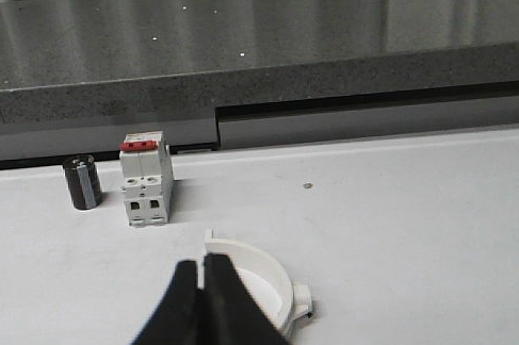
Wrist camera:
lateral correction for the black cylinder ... Left
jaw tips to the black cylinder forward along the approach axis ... 14.1 inches
